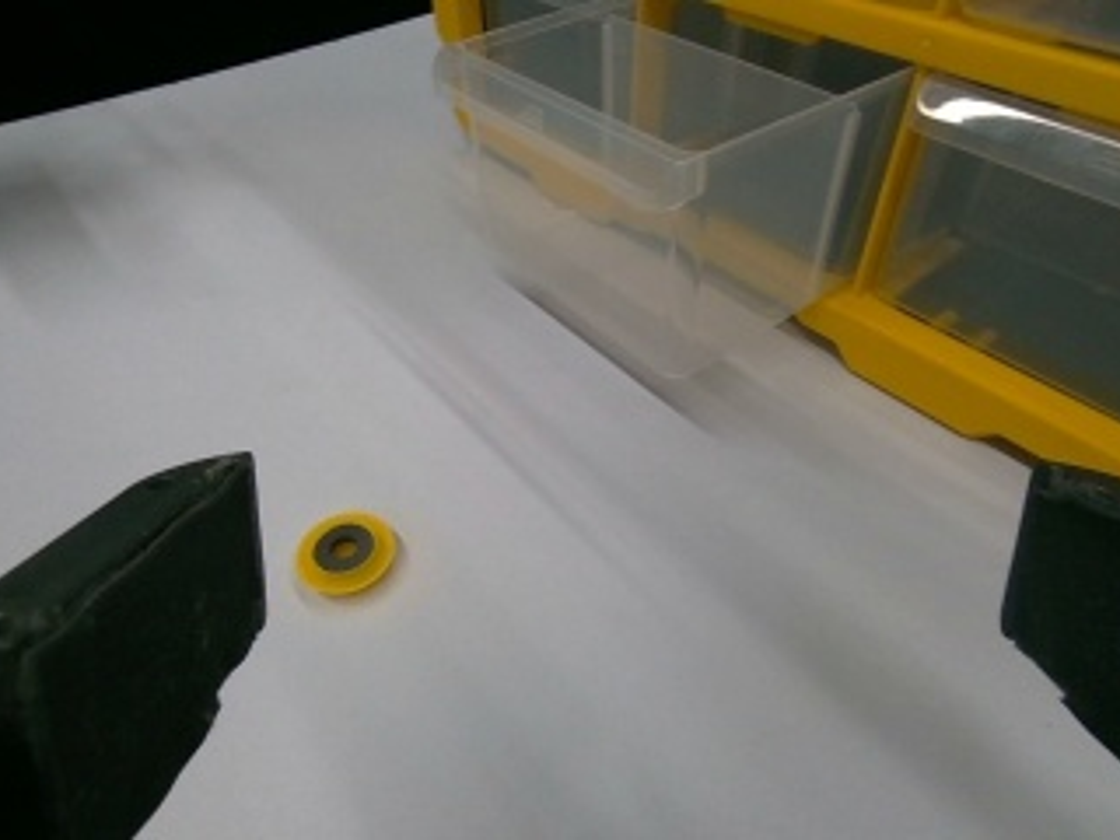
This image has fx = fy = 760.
1. Determine the physical width of the yellow disc. Reply in plain English.
Approximately 0.027 metres.
2. Tell me the distance between the camera and the yellow disc. Reply in plain English.
It's roughly 0.233 metres from the lens.
